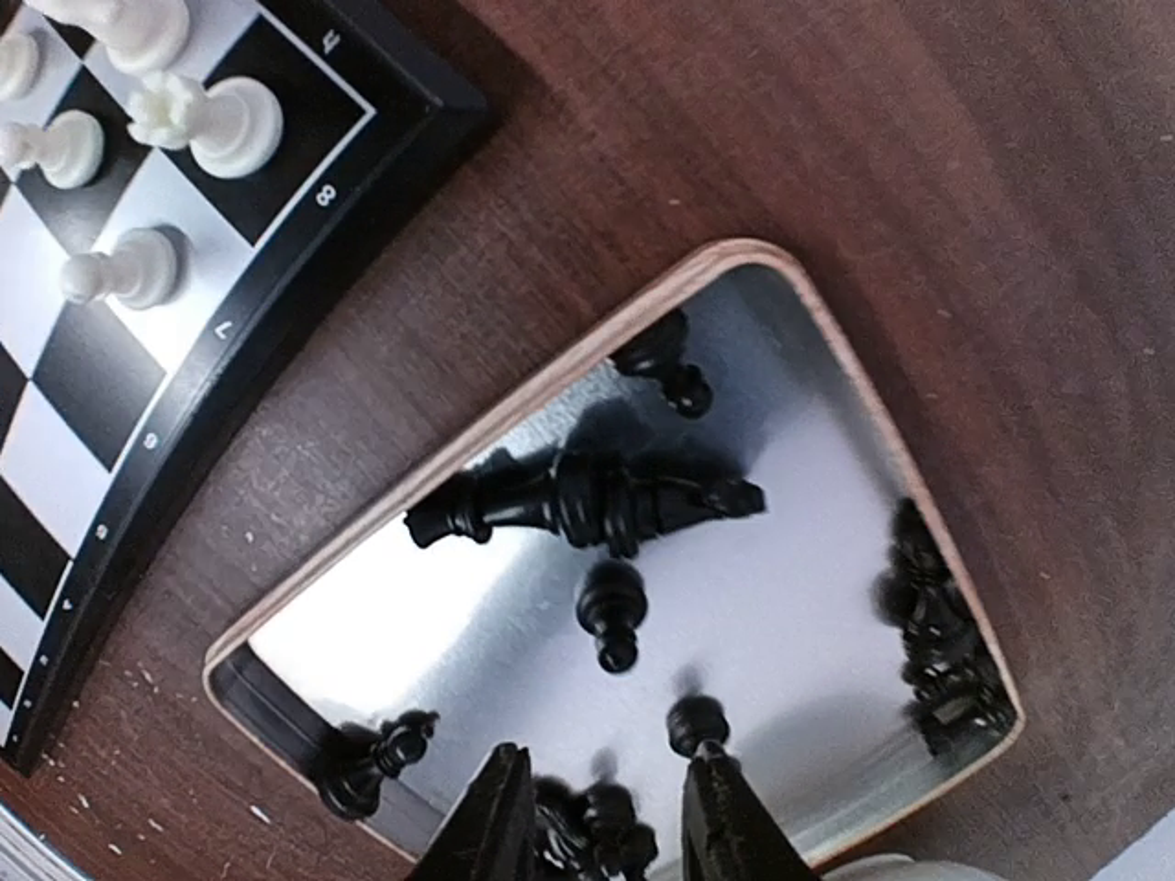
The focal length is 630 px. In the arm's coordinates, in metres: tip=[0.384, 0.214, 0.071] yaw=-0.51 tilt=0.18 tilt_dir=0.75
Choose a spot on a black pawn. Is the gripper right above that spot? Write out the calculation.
Black pawn: pixel (614, 604)
Going straight down, the gripper lands at: (598, 670)
Offset right in the image ~ 0.004 m
Offset up in the image ~ 0.009 m
Image right, in the arm's axes = (cos(yaw), sin(yaw)) = (cos(-0.51), sin(-0.51)) = (0.873, -0.488)
Image up, in the arm's axes = (-sin(yaw), cos(yaw)) = (0.488, 0.873)
Move = offset right * image right + offset up * image up = 0.004 * (0.873, -0.488) + 0.009 * (0.488, 0.873) = (0.008, 0.006) m
Target = tip + move = (0.384, 0.214) + (0.008, 0.006) = (0.392, 0.220) m
Length of the move = sqrt(0.008**2 + 0.006**2) = 0.010 m
Lined up (within 0.02 m)? 0.010 < 0.02, so yes
